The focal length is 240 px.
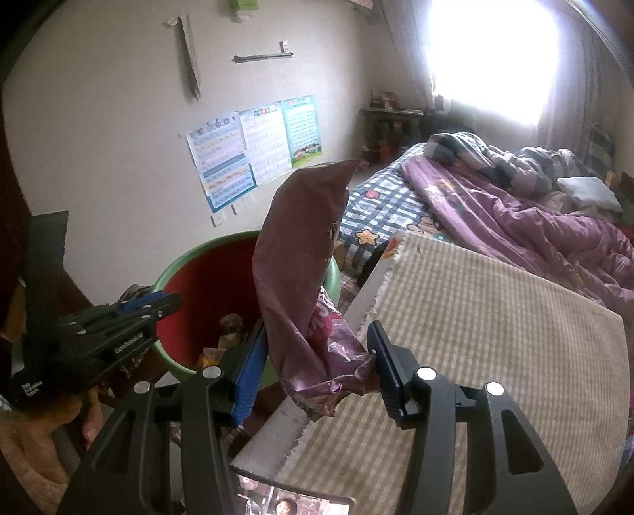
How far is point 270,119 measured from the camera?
146.1cm

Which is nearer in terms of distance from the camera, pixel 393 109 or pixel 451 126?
pixel 451 126

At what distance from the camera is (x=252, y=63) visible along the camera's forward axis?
3.696 feet

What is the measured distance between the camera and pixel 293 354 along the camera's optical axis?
0.330ft

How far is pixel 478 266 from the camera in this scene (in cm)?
31.4

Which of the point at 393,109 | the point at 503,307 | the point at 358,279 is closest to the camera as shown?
the point at 503,307

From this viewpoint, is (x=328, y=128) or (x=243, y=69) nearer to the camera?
(x=243, y=69)

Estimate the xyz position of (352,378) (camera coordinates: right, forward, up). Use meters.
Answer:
(0.014, 0.089, -0.044)

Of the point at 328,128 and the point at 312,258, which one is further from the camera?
the point at 328,128

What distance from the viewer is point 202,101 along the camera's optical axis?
1.033 metres

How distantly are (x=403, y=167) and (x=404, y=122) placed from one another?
141.2 cm

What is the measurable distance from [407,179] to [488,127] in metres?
1.679

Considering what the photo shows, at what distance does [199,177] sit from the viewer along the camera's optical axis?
1249mm

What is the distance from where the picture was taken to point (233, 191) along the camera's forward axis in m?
1.492

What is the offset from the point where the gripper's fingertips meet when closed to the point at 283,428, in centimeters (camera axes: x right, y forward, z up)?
(-3.3, 6.7, -11.8)

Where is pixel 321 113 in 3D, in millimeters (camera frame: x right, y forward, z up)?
(38, 1810, 1341)

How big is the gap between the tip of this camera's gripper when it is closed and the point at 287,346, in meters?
0.031

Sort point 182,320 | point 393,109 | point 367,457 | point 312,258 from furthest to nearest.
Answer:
point 393,109 > point 182,320 > point 367,457 > point 312,258

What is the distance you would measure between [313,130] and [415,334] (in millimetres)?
2011

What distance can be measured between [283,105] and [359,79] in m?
1.186

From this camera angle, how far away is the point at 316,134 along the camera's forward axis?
1885 millimetres

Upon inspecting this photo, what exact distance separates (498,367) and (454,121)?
2.566 meters

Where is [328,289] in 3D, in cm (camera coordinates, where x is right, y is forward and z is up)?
(1.0, 23.4, -2.1)

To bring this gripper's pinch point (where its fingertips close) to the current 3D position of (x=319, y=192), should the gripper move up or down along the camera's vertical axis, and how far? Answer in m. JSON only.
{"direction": "up", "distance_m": 0.068}

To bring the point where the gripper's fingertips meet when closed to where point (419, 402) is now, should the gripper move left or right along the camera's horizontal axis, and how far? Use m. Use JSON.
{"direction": "right", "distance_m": 0.031}

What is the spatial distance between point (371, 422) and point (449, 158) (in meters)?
1.540

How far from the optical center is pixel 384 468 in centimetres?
15.5
